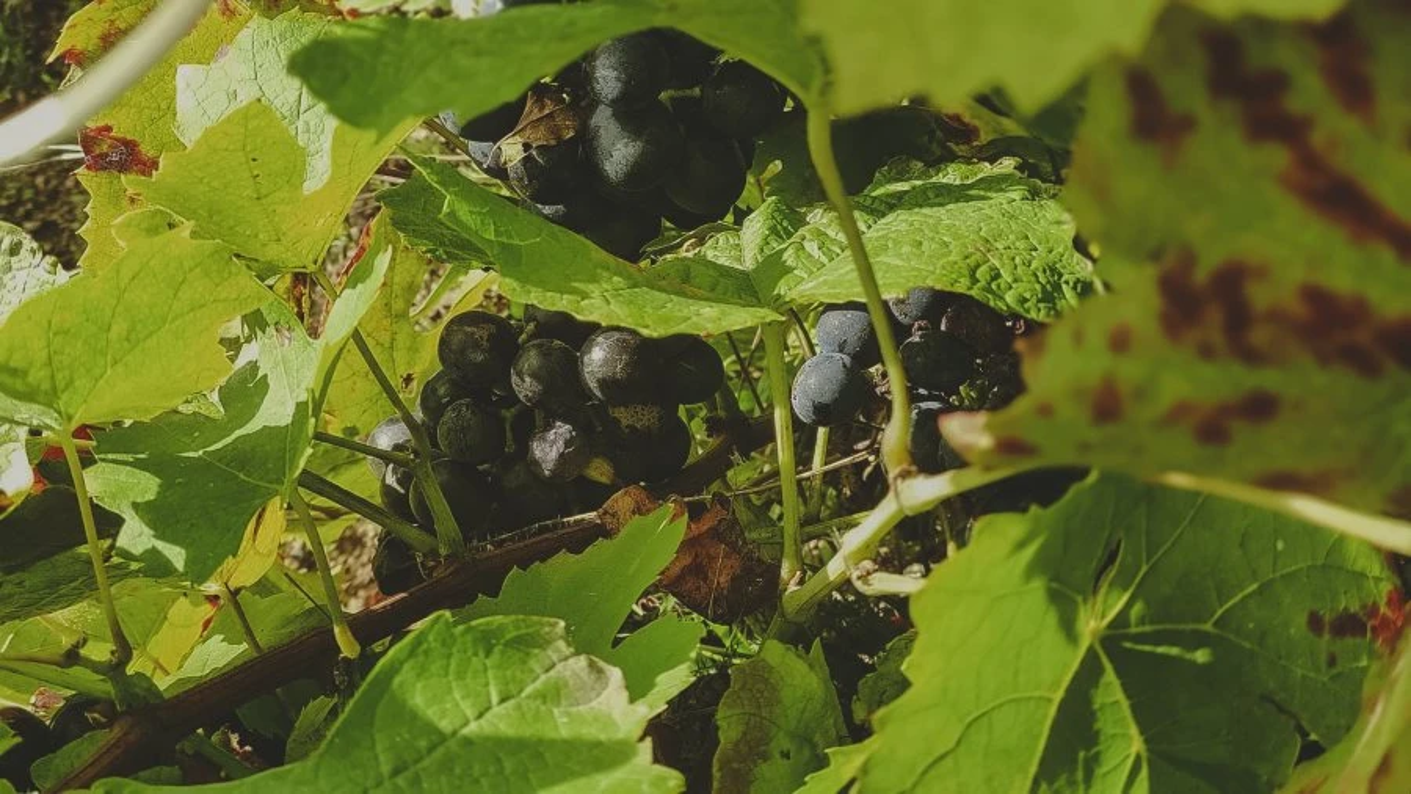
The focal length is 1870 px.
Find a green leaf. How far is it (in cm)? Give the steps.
Position in the image: (558, 253)
Endpoints: (380, 196), (775, 319)
Size in pixels = sqrt((775 - 380)^2 + (319 - 196)^2) = 414 px
Actual size: about 7.0 cm
Depth = focal length * actual size / size in pixels = 1870 * 7.0 / 414 = 31.6 cm
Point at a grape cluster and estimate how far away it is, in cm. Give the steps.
Position in the image: (540, 422)
Endpoints: (383, 491), (712, 350)
Size in pixels = sqrt((712 - 383)^2 + (491 - 350)^2) = 358 px
Actual size: about 6.9 cm
Depth = focal length * actual size / size in pixels = 1870 * 6.9 / 358 = 36.0 cm
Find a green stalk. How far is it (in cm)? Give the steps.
Position in the image: (870, 292)
Endpoints: (817, 107), (911, 468)
Size in pixels = sqrt((911 - 817)^2 + (468 - 107)^2) = 373 px
Actual size: about 5.3 cm
Depth = focal length * actual size / size in pixels = 1870 * 5.3 / 373 = 26.6 cm
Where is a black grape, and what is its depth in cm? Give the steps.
Position in the image: (634, 145)
Endpoints: (588, 146), (684, 143)
Size in pixels = sqrt((684 - 588)^2 + (146 - 143)^2) = 96 px
Actual size: about 1.7 cm
Depth = focal length * actual size / size in pixels = 1870 * 1.7 / 96 = 33.1 cm
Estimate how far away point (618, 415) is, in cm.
35.5
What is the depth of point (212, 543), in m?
0.320
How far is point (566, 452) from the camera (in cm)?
35.0
